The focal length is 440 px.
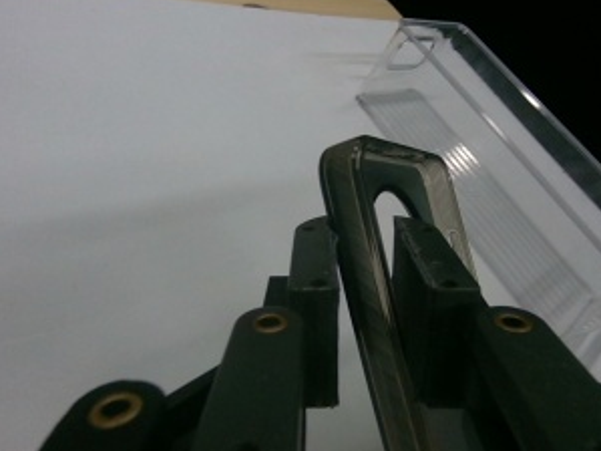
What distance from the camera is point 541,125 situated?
0.340 meters

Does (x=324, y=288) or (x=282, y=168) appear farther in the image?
(x=282, y=168)

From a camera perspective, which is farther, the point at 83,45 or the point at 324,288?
the point at 83,45

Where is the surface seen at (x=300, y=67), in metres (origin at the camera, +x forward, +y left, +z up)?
(0.366, 0.000, 0.132)

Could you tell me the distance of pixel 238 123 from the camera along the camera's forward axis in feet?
0.962

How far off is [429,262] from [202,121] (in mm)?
226

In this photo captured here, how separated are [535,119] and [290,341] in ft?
1.158

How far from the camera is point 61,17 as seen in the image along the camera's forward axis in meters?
0.279

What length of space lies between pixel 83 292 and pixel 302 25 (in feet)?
1.056

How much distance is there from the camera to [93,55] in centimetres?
27.2

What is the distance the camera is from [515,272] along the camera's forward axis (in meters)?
0.322

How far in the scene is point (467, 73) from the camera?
370 millimetres

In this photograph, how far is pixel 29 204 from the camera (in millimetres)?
203

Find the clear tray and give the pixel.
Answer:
(523,194)

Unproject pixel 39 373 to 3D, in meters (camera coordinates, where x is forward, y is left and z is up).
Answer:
(0.168, 0.097, -0.055)

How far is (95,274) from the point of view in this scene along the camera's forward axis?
0.648ft

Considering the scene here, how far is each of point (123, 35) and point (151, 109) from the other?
2.67 inches

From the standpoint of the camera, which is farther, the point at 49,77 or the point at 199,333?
the point at 49,77
